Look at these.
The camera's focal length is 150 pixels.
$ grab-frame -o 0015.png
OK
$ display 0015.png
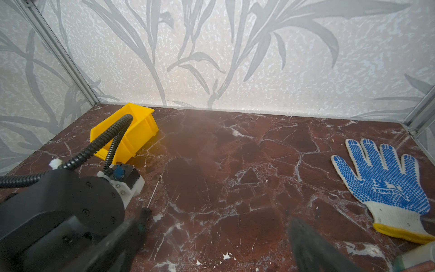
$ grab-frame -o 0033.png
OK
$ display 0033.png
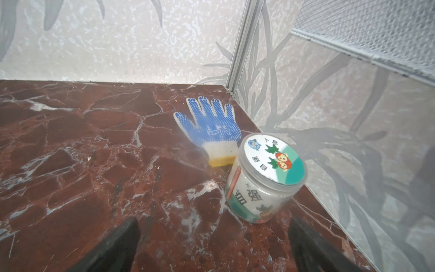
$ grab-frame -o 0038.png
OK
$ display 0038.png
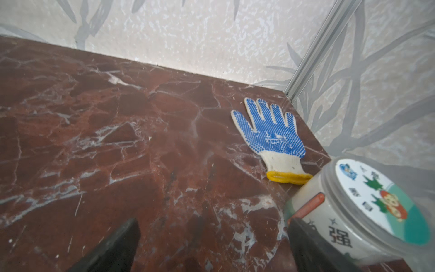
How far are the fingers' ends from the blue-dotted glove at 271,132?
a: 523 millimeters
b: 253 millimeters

b

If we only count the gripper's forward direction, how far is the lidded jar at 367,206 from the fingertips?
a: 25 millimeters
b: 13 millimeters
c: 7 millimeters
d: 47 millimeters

a

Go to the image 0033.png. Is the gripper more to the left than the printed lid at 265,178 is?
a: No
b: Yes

b

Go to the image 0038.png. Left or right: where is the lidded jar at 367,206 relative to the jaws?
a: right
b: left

a

